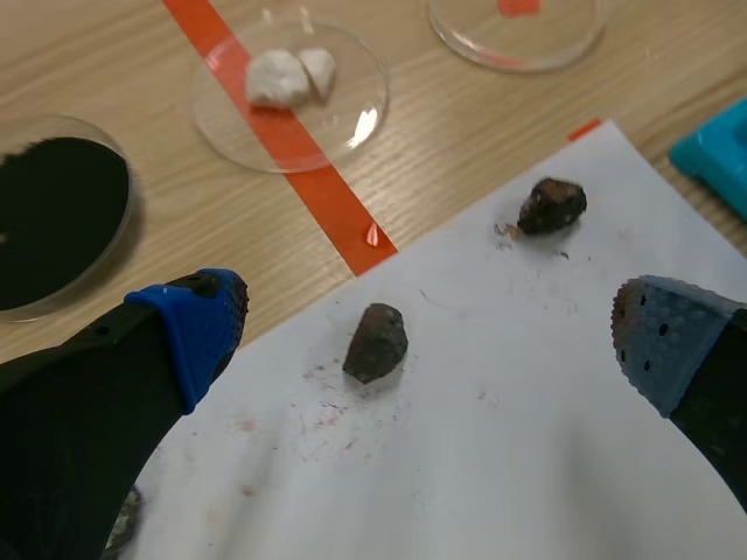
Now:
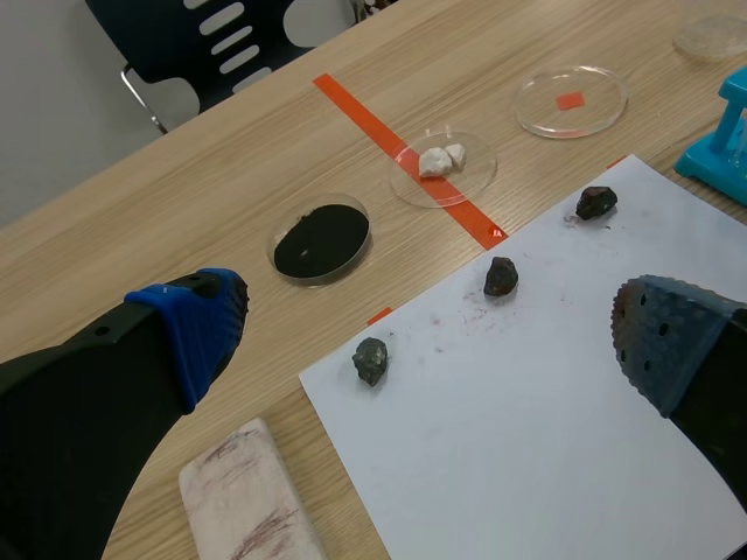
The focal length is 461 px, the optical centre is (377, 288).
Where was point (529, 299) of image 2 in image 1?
[424, 385]
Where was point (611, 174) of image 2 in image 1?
[575, 153]
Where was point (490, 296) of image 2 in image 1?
[354, 380]
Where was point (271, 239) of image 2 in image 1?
out of view
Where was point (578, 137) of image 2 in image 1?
[526, 71]
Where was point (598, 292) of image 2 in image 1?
[541, 385]
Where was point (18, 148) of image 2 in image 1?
out of view
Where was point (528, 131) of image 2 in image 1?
[446, 44]
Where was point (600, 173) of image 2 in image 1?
[558, 147]
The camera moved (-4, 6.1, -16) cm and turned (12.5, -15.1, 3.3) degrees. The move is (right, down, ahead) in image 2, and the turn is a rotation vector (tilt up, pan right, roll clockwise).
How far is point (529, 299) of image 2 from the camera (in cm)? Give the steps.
Match in image 1: (424, 385)
Lens distortion: small
With the camera's turn undone = (424, 385) rotated by (-12.5, 15.1, -3.3) degrees = (572, 501)
Parallax in y = 501 - 299 = 202 px
Pixels from centre = 501 - 288 = 213 px
Depth = (focal length · move down - pixels from centre · move ahead) / parallax = (461 · 6.1 - 213 · (-16)) / 202 = (2812.1 - (-3408)) / 202 = 6220.1 / 202 = 30.8 cm
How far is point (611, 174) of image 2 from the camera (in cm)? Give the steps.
Match in image 1: (575, 153)
Lens distortion: small
With the camera's turn undone = (575, 153) rotated by (-12.5, 15.1, -3.3) degrees = (721, 229)
Parallax in x = 721 - 611 = 110 px
Pixels from centre = 721 - 377 = 344 px
Depth = (focal length · move right - pixels from centre · move ahead) / parallax = (461 · (-4) - 344 · (-16)) / 110 = (-1844 - (-5504)) / 110 = 3660 / 110 = 33.3 cm
